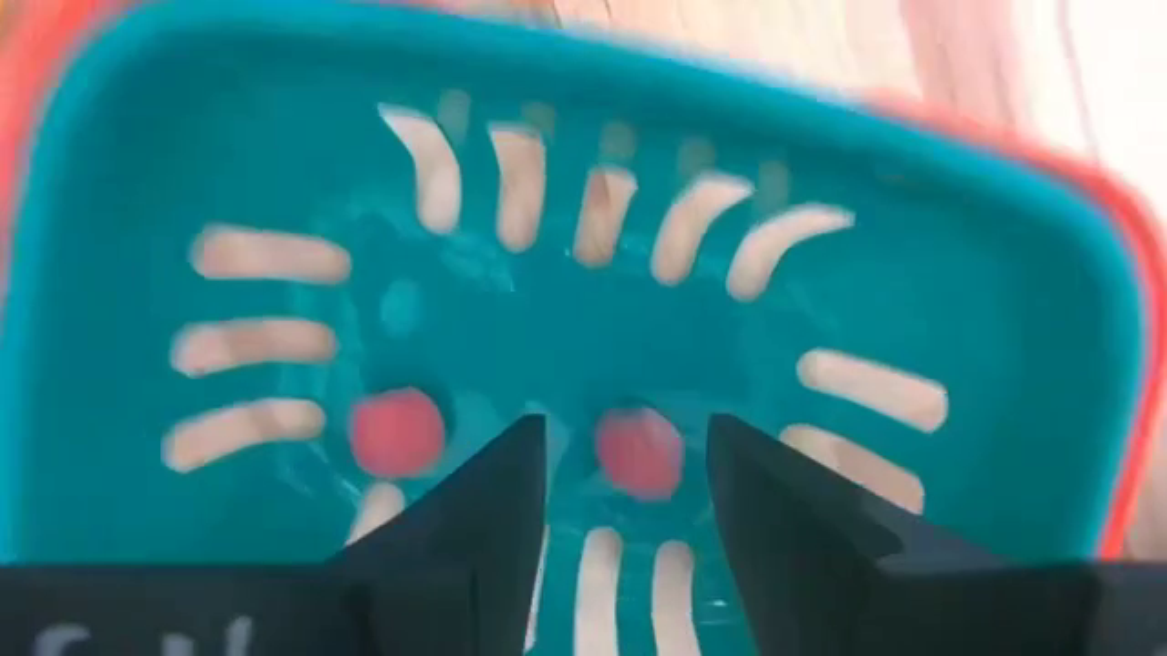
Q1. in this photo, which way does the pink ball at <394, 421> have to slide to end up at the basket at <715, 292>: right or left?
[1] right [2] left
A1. 1

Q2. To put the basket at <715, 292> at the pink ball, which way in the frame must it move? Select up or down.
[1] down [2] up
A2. 1

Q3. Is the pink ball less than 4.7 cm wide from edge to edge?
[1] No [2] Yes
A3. 2

